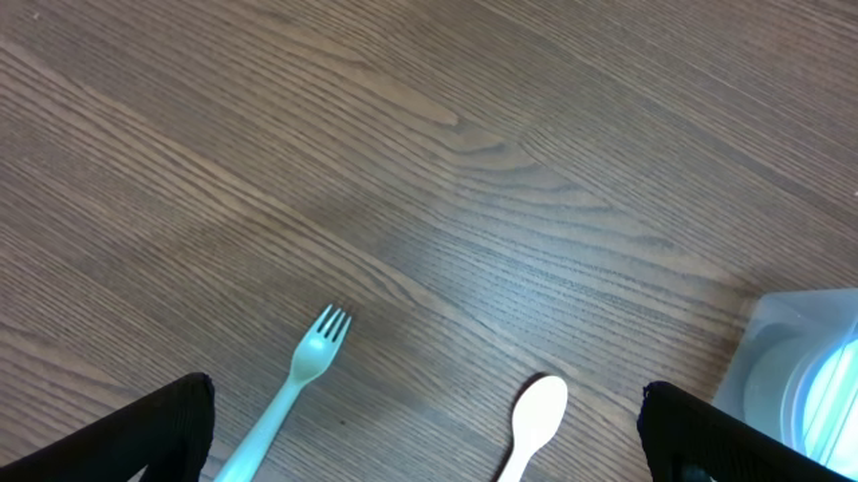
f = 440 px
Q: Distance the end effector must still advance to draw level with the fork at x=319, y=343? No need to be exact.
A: 17 cm
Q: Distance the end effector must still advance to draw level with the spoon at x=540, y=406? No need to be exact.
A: 15 cm
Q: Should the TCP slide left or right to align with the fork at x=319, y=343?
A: left
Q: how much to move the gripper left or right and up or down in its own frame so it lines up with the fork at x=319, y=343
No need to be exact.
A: left: 8 cm; down: 12 cm
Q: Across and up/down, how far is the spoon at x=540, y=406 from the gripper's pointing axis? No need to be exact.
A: right: 8 cm; down: 17 cm
